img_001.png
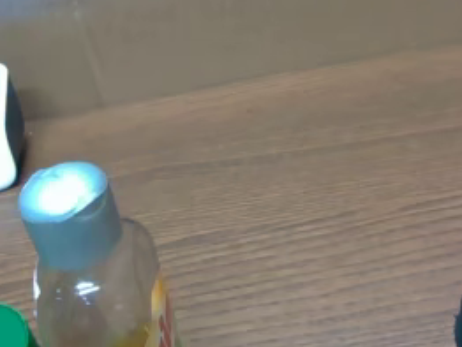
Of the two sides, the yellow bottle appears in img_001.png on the left.
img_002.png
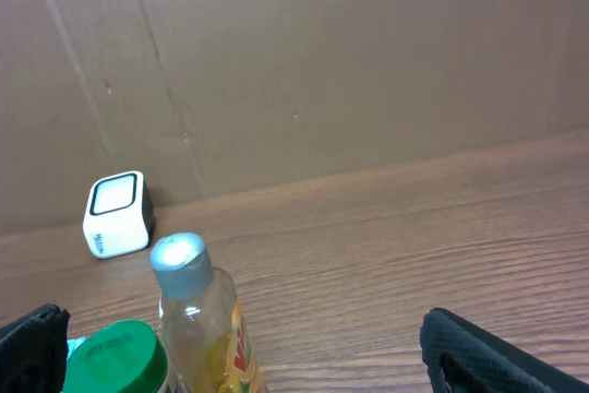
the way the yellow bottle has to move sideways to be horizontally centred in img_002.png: right.
